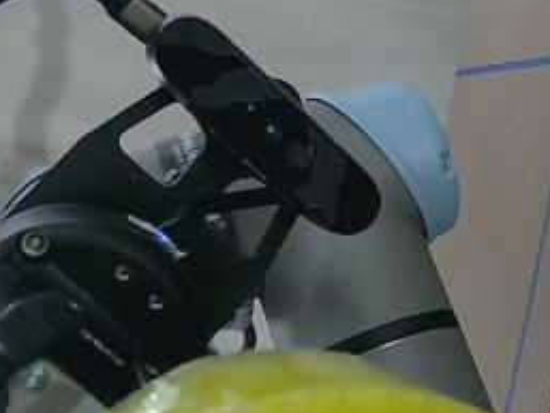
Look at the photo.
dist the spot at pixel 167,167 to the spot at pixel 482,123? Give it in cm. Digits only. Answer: 95.2
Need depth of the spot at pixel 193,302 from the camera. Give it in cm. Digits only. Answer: 32.0
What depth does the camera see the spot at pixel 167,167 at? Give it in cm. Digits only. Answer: 32.4
